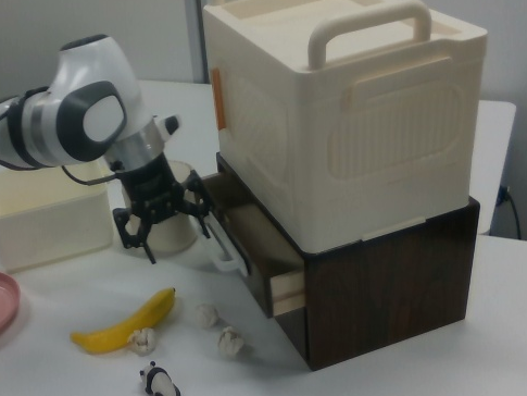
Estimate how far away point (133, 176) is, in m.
0.920
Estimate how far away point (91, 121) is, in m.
0.801
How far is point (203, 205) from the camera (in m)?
1.000
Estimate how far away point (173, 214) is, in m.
0.985
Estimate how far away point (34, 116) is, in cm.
80.7
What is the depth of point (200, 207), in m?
1.002
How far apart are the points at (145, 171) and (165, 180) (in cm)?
3.7
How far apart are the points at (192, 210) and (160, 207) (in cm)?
5.0
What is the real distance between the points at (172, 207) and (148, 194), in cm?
5.2
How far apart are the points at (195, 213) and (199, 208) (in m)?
0.017
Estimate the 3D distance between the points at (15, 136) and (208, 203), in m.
0.303
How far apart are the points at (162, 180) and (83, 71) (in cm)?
19.4
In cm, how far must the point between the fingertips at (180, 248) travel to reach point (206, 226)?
5.5
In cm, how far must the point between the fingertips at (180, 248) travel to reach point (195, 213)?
6.8
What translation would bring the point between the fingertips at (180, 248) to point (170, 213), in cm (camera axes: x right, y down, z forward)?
-1.6, -5.3, -4.3
